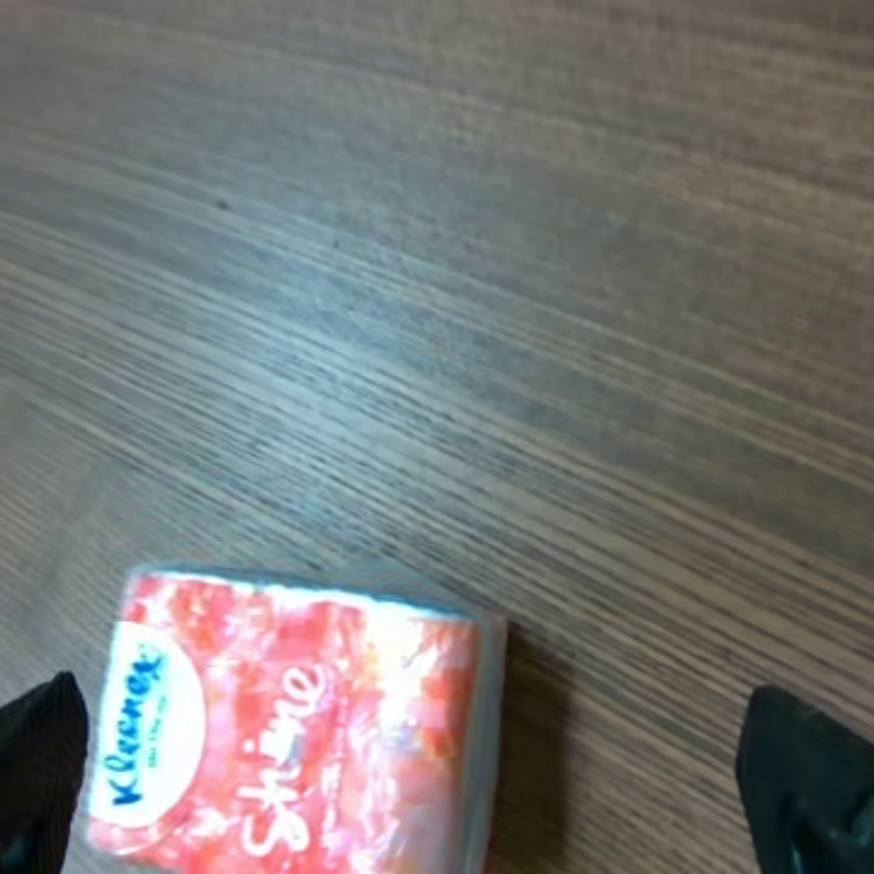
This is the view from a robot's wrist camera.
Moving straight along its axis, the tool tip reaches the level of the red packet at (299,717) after 32 millimetres.
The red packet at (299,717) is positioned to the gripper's left.
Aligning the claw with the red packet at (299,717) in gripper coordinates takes 20 millimetres left and 30 millimetres down.
